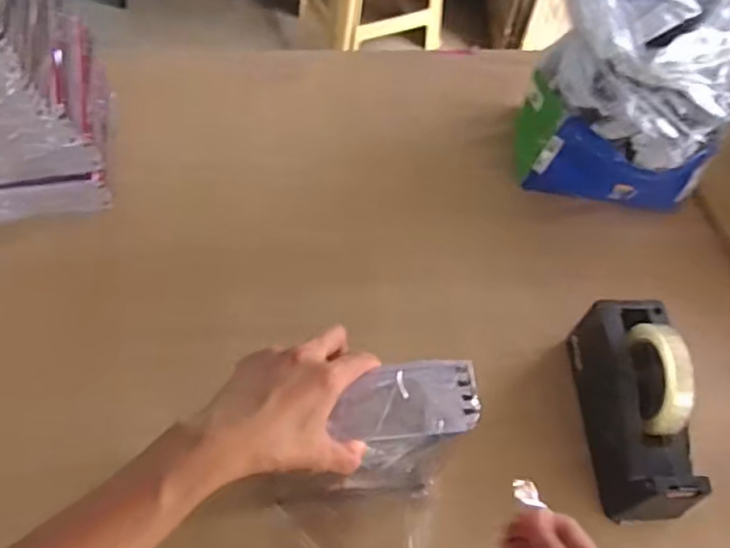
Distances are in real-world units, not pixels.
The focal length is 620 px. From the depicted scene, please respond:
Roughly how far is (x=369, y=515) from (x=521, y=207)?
477 millimetres

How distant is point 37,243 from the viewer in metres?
0.69

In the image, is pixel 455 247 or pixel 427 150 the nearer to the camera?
pixel 455 247

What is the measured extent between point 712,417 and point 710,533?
0.12m

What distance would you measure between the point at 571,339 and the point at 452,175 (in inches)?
12.50

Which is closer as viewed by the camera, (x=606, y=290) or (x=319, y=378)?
(x=319, y=378)

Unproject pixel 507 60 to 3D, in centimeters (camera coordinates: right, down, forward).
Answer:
(23.1, -34.3, 100.7)

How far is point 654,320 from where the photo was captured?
63.5cm

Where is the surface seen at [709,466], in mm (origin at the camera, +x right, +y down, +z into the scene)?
(365, 204, 651)

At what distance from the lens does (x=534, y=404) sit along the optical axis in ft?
2.18

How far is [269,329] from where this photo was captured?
0.75m

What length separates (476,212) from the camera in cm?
87.2

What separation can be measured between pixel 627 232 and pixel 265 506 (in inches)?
22.53

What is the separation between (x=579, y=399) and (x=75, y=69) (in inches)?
27.28

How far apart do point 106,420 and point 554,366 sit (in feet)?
1.69

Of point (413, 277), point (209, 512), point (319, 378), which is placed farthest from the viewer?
point (413, 277)

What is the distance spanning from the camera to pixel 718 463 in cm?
65.3

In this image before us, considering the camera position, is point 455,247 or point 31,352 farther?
point 455,247

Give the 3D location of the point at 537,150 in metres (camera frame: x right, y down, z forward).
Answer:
(0.221, -0.157, 0.795)

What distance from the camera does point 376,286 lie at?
805mm

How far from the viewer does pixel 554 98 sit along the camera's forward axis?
30.43 inches

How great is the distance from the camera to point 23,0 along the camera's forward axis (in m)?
0.60

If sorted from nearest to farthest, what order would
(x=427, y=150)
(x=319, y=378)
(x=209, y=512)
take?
(x=319, y=378)
(x=209, y=512)
(x=427, y=150)
